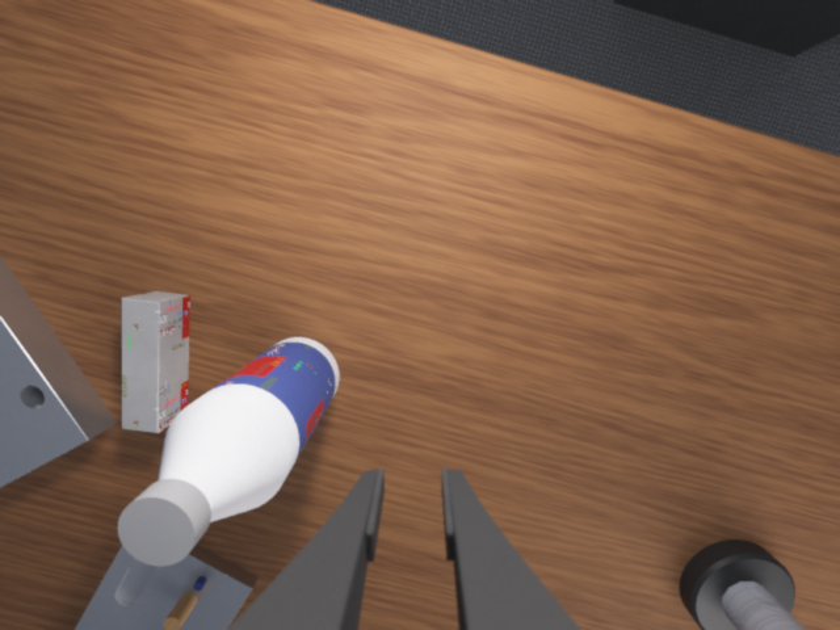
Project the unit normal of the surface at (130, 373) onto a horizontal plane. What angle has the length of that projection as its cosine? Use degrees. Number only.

90

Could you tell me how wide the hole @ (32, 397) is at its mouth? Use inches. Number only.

0.7

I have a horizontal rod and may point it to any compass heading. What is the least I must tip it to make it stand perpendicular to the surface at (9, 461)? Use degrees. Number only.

90

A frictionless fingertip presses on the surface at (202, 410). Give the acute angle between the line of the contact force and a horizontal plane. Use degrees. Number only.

27

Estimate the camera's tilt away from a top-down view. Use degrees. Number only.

10

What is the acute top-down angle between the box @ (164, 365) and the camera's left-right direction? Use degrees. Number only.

83

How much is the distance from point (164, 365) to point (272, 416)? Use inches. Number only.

6.0

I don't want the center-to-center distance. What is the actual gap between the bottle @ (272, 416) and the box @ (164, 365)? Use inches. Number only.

2.4

